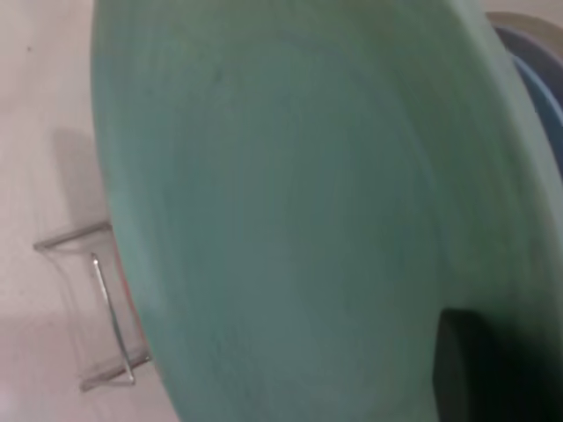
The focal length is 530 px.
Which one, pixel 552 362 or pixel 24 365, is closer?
pixel 552 362

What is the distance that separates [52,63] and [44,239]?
11.1 cm

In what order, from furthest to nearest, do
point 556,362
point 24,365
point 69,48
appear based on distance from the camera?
point 69,48, point 24,365, point 556,362

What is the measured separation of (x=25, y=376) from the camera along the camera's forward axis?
0.997ft

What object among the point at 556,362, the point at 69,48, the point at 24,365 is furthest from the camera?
the point at 69,48

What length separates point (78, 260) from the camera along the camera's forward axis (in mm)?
328

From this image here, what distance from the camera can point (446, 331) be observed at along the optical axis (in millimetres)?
117

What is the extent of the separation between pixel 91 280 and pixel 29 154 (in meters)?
0.084

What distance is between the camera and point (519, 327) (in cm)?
10.2

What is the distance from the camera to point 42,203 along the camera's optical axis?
32.3cm

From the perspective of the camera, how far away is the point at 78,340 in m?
0.321

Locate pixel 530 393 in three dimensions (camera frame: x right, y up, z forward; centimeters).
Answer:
(4.5, -3.2, 9.5)

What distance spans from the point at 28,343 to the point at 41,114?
5.38 inches

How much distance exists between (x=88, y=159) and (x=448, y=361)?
284mm

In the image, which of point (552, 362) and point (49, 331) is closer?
point (552, 362)

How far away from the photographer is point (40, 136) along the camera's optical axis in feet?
1.077

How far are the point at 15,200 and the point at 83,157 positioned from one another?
48mm

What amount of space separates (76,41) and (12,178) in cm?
10.0

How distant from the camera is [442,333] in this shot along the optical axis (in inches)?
4.68

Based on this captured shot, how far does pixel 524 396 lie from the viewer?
90 mm

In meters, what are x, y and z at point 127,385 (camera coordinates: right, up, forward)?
(-0.092, -0.105, 0.332)

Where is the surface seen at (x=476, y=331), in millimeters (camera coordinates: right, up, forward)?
(41, -24, 110)
